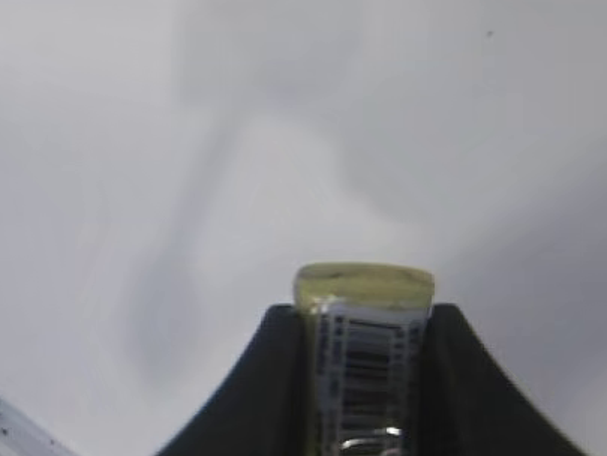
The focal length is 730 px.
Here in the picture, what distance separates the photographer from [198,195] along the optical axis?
190mm

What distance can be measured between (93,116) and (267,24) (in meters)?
0.05

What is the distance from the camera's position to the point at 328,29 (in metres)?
0.18

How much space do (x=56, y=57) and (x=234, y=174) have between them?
0.06 m

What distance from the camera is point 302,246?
0.613 feet

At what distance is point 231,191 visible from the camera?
18.9cm

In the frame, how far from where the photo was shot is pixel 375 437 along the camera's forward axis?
10.8cm

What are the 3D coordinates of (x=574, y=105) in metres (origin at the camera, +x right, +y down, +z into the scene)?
(0.066, -0.030, 0.173)

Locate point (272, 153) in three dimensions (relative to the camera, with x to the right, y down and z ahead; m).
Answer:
(-0.008, -0.019, 0.186)

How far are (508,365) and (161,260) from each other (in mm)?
91

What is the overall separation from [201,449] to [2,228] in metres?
0.14

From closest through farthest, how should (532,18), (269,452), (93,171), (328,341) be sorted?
(269,452) → (328,341) → (532,18) → (93,171)

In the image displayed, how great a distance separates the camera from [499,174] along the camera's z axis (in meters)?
0.18

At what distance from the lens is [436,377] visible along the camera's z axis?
0.306 ft

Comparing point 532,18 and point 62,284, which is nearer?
point 532,18

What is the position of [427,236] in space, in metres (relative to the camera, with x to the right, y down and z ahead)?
(0.031, 0.002, 0.182)

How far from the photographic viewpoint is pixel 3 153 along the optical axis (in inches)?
7.76

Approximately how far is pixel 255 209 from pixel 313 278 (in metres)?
0.08

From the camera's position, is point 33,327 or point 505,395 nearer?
point 505,395

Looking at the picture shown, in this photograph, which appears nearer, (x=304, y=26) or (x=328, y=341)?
(x=328, y=341)

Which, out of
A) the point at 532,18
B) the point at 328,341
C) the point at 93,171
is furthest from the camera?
the point at 93,171

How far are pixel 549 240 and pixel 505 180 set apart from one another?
1.8 centimetres

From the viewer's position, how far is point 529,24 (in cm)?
17.2
